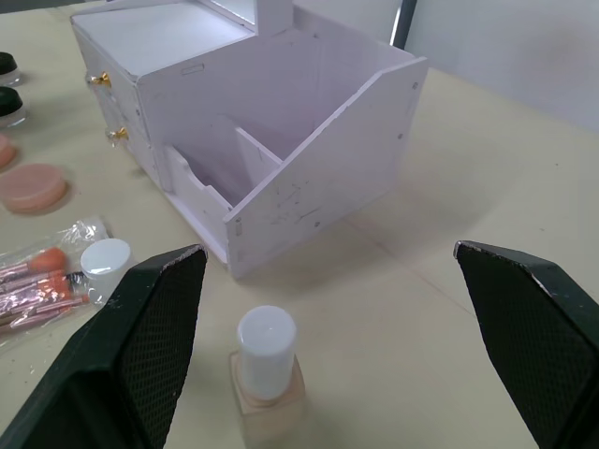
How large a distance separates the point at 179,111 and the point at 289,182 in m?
0.115

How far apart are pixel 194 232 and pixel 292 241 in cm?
8.8

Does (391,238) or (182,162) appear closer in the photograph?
(182,162)

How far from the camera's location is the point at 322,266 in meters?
0.311

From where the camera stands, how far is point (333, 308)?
0.284 m

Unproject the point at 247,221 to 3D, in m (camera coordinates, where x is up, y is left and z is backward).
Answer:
(0.000, 0.037, -0.256)

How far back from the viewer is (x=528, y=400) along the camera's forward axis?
72 millimetres

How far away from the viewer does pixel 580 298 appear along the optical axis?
0.214 ft

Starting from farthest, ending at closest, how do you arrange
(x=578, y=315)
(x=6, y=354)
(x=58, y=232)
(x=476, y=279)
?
(x=58, y=232) → (x=6, y=354) → (x=476, y=279) → (x=578, y=315)

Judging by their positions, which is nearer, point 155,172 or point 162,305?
point 162,305

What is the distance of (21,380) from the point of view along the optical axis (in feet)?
0.760

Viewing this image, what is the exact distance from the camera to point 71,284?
0.914 feet

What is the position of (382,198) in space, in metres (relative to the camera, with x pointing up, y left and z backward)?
(0.023, -0.082, -0.376)

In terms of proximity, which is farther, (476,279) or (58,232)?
(58,232)

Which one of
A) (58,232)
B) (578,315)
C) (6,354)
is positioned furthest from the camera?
(58,232)

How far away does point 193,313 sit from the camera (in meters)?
0.091

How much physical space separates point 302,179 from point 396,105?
9.8 cm

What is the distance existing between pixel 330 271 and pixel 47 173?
0.288 m

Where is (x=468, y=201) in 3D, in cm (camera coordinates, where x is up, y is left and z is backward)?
(2.0, -17.2, -38.0)

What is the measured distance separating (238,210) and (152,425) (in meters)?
0.185

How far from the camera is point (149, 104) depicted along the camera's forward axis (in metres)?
0.278

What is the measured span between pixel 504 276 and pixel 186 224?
0.291 metres

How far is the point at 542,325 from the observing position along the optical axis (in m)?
0.067
